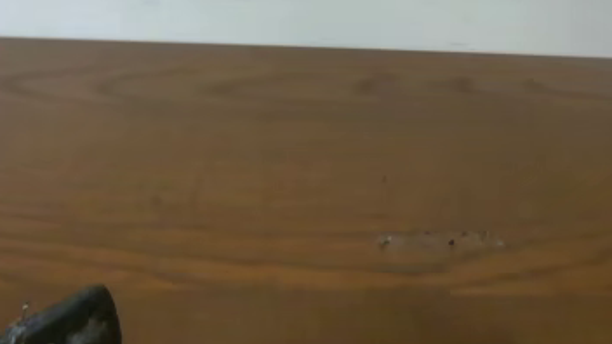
Which one is more distant from the lens: point (254, 252) or point (296, 80)?
A) point (296, 80)
B) point (254, 252)
Answer: A
Which one is more distant from the lens: point (515, 6) or point (46, 172)?
A) point (46, 172)
B) point (515, 6)
Answer: B
Which one is more distant from the lens: point (336, 207) or point (355, 325)?
A) point (355, 325)
B) point (336, 207)
Answer: B
How far do you reckon point (355, 325) is from point (254, 252)?
A) 8.2 centimetres
B) 21.4 centimetres
C) 13.3 centimetres
Answer: A
